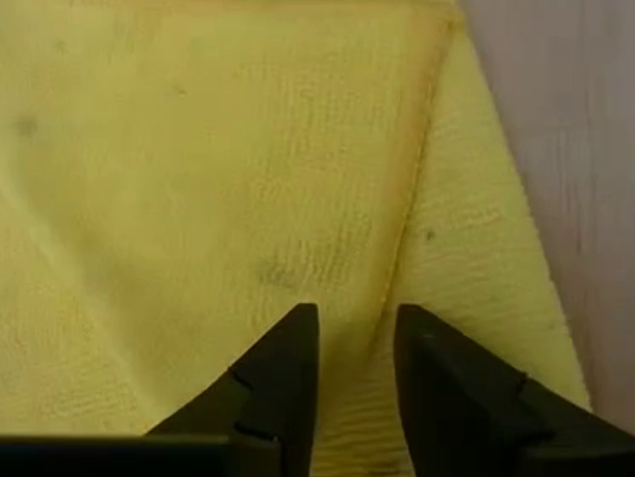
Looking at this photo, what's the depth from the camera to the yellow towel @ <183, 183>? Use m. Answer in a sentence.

The distance from the camera to the yellow towel @ <183, 183> is 0.132 m.

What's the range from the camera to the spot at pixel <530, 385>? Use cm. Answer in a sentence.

From the viewpoint of this photo, the spot at pixel <530, 385> is 7.0 cm away.

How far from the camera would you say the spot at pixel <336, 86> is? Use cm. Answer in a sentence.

The spot at pixel <336, 86> lies at roughly 11.8 cm from the camera.

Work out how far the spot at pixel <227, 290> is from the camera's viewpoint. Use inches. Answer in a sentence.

From the viewpoint of this photo, the spot at pixel <227, 290> is 4.9 in away.

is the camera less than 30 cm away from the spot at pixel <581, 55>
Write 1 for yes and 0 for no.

1

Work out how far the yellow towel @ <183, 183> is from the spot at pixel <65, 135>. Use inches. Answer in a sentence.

As the crow flies, the yellow towel @ <183, 183> to the spot at pixel <65, 135> is 1.6 in.

